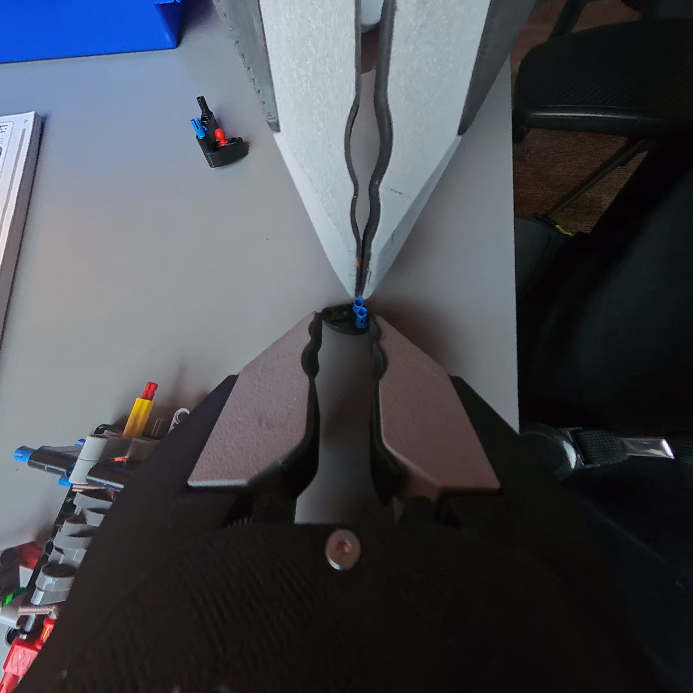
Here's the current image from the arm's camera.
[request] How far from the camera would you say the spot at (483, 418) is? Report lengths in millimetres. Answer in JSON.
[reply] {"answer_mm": 80}
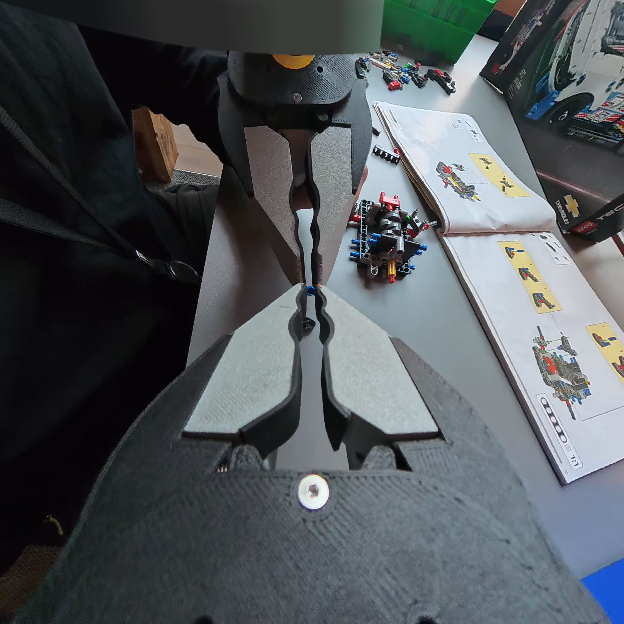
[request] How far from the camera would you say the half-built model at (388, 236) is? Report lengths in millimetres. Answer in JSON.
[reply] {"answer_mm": 242}
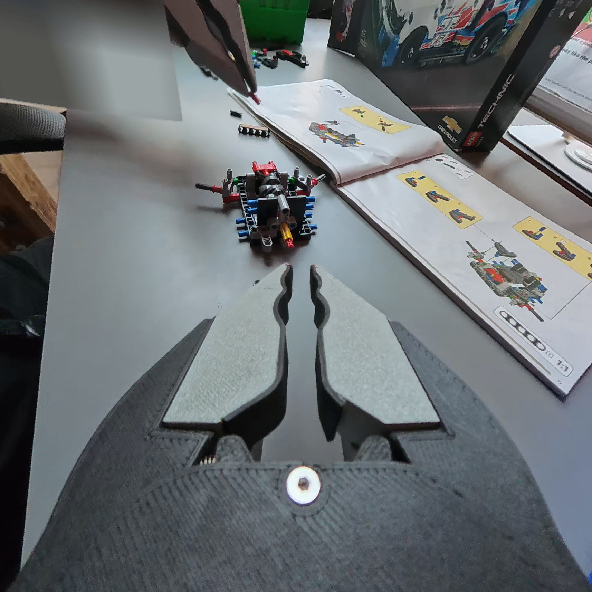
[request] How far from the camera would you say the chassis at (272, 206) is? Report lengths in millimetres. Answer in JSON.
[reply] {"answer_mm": 224}
